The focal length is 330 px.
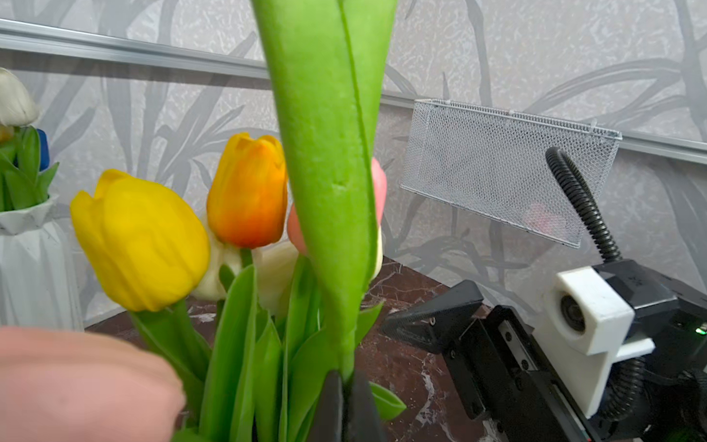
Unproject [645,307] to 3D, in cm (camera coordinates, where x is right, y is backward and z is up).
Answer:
(14.1, -16.3, -3.8)

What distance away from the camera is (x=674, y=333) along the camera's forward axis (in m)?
0.218

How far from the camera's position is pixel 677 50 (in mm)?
514

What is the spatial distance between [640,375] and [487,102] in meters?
0.599

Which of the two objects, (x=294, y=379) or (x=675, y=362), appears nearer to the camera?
(x=294, y=379)

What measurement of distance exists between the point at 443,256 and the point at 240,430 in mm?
754

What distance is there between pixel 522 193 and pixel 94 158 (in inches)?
29.57

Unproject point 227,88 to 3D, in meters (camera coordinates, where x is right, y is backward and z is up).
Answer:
(-0.245, -0.616, 0.240)

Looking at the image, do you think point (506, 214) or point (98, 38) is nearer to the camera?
point (98, 38)

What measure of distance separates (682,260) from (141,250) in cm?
78.9

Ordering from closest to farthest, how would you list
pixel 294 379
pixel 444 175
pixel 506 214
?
pixel 294 379 < pixel 506 214 < pixel 444 175

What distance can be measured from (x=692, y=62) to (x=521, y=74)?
24.0cm

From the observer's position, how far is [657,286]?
170mm

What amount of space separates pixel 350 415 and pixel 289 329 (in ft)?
0.271

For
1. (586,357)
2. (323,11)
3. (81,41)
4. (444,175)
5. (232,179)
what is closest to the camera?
(323,11)

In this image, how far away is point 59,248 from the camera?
33.9 centimetres

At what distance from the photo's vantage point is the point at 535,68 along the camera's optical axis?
62.8cm

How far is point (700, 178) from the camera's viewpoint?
0.537 metres

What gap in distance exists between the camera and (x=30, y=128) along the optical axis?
12.49 inches

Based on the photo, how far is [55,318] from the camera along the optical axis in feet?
1.149

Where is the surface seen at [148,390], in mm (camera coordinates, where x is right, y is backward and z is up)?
(-42, -67, -32)

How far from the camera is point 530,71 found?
2.076 feet

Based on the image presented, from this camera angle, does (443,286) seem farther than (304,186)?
Yes
